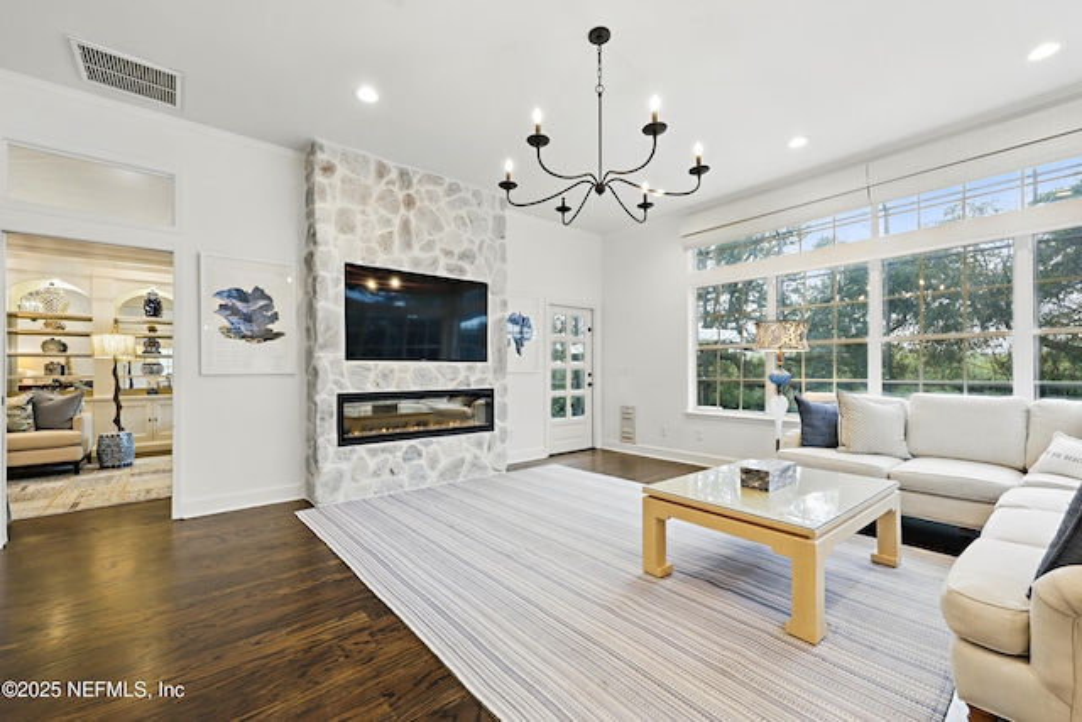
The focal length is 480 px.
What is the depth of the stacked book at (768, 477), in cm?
257.8
